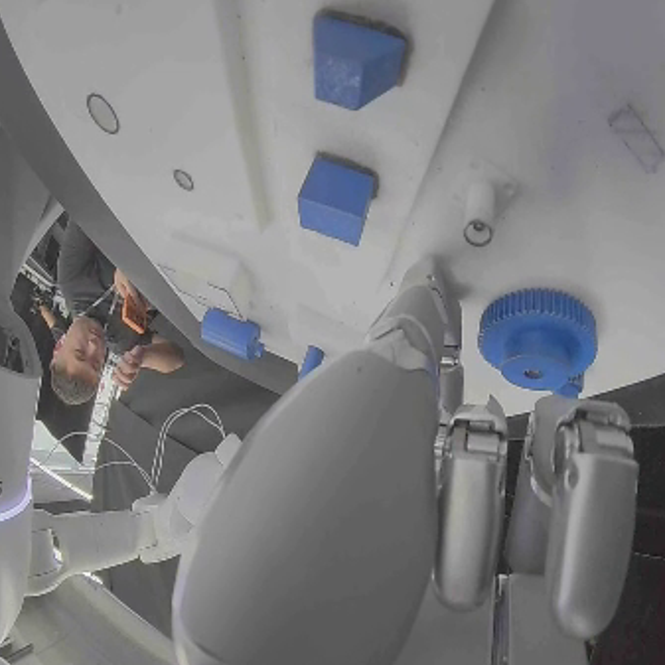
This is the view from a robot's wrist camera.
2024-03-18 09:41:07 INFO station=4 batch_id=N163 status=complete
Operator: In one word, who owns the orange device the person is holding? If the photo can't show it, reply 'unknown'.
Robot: Unknown
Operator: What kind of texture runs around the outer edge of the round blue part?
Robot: Evenly spaced ridges or teeth
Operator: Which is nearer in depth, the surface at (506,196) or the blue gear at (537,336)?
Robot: surface at (506,196)
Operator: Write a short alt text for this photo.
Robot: Robot hand by blue parts on a white surface
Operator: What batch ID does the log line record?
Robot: N163
